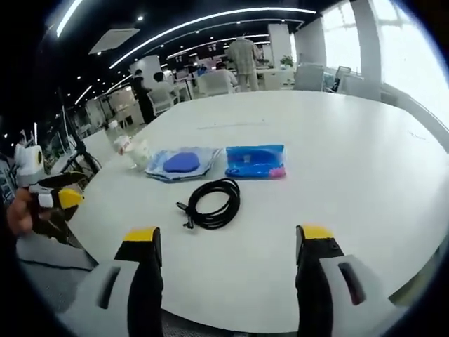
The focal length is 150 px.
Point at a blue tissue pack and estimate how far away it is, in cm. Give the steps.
Location: (261, 161)
Edges: (227, 161), (283, 161)
Apparent size = 283 - 227 = 56 px
True size ≈ 12.3 cm
Distance = focal length · true size / apparent size = 150 · 12.3 / 56 = 32.9 cm
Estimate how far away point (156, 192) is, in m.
0.33
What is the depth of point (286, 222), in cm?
21.5
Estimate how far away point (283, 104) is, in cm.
65.7
